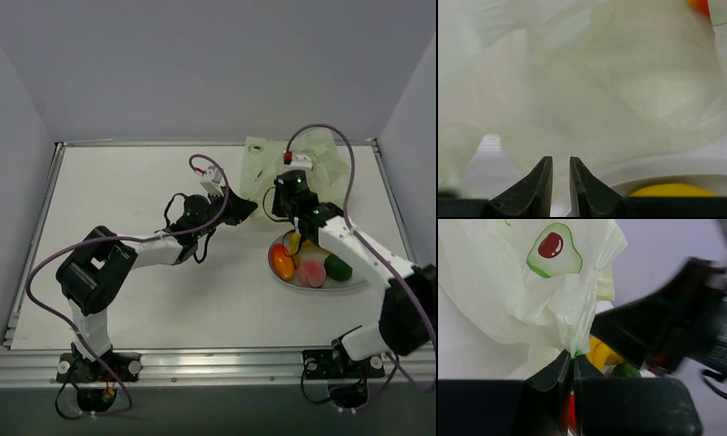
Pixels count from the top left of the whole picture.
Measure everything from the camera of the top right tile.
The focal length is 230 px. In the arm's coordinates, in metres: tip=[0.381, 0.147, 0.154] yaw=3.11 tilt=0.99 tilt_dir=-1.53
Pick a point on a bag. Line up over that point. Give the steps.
Bag: at (580, 76)
Going straight down, the gripper lands at: (575, 161)
Error right in the image ≈ 0.009 m
Error up in the image ≈ 0.108 m
Image right, in the arm's axes = (cos(yaw), sin(yaw)) = (cos(3.11), sin(3.11)) = (-1.000, 0.032)
Image up, in the arm's axes = (-sin(yaw), cos(yaw)) = (-0.032, -1.000)
Move = error right × image right + error up × image up = 0.009 × (-1.000, 0.032) + 0.108 × (-0.032, -1.000) = (-0.012, -0.108) m
Goal = tip + move = (0.381, 0.147) + (-0.012, -0.108) = (0.369, 0.039) m
Distance to move = √((-0.012)² + (-0.108)²) = 0.109 m
Lined up before moving (within 0.02 m)? 0.109 ≥ 0.02, so no
